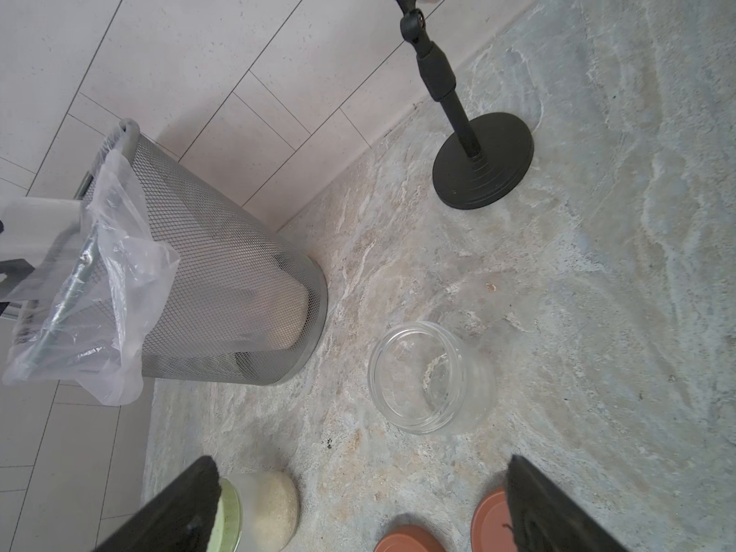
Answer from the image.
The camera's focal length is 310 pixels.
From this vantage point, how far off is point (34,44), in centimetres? around 35.2 centimetres
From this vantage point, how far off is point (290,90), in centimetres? around 46.0 centimetres
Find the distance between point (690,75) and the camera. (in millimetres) around 294 millimetres
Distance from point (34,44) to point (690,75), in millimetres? around 673 millimetres
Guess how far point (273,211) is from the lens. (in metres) around 0.608 metres
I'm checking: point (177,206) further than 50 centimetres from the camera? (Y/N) N
